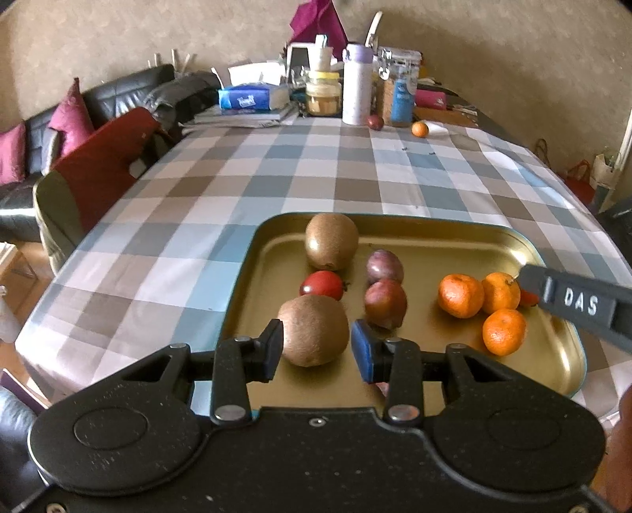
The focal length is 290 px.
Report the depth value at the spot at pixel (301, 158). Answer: 19.1 in.
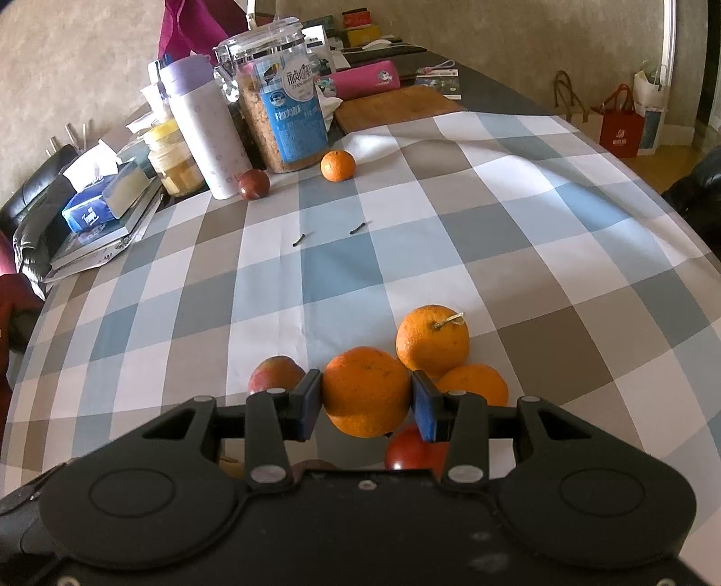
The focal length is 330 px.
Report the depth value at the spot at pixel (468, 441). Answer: 2.6 in.
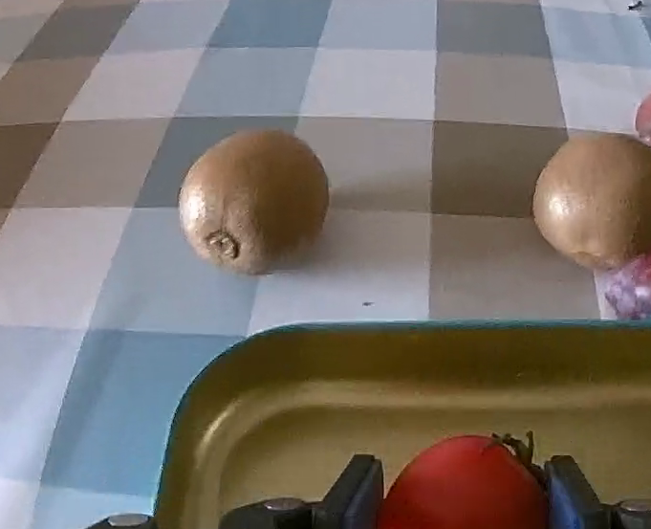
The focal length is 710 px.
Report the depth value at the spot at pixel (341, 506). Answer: 4.5 in.
